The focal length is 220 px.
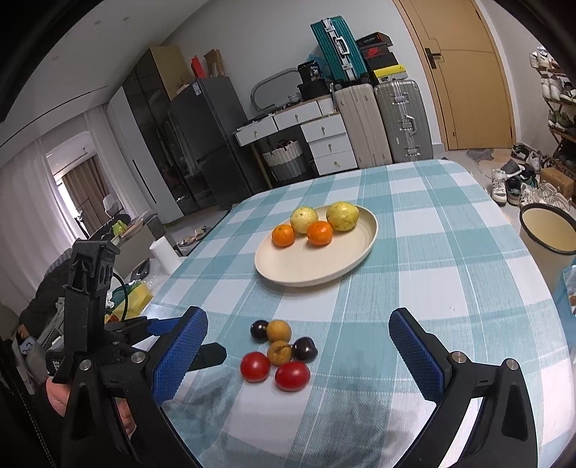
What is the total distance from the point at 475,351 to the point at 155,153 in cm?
321.2

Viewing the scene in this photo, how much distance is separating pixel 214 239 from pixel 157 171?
269.8cm

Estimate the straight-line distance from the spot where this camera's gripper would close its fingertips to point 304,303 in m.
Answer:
0.143

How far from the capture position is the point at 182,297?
383mm

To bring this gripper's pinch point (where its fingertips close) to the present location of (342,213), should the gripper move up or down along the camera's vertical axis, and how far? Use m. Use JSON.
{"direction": "up", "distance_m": 0.091}

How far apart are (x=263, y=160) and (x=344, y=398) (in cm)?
214.1

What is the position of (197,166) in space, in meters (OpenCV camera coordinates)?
(-1.167, -0.952, 2.233)

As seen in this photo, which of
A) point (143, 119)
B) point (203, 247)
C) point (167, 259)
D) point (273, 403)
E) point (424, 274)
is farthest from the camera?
point (143, 119)

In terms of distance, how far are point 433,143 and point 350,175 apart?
1.810m

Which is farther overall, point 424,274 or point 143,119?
point 143,119

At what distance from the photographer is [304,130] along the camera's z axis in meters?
1.606

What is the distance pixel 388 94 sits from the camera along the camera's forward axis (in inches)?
47.13

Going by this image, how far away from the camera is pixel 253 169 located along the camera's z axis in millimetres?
2092

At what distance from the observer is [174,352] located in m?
0.073

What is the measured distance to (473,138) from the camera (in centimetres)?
145.7

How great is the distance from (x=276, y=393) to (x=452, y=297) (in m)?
0.205

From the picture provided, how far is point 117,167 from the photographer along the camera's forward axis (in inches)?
90.84

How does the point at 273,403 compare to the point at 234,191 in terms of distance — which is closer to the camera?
the point at 273,403

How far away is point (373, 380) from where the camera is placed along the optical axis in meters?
0.160

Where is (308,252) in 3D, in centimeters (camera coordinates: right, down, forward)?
(1.6, 0.5, 34.7)

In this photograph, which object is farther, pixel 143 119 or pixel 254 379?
pixel 143 119

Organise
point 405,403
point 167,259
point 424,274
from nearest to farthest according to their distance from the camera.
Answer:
point 405,403
point 424,274
point 167,259

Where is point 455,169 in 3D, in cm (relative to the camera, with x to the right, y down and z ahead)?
(37.6, -19.1, 40.4)

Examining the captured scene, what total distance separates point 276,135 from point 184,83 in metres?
1.328

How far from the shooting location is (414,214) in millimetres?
330

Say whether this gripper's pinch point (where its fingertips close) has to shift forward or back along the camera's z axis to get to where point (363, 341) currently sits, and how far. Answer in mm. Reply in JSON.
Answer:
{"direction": "forward", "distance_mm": 67}

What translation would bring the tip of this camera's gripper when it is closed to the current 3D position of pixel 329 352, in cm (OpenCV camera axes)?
(2.9, 6.6, 7.2)
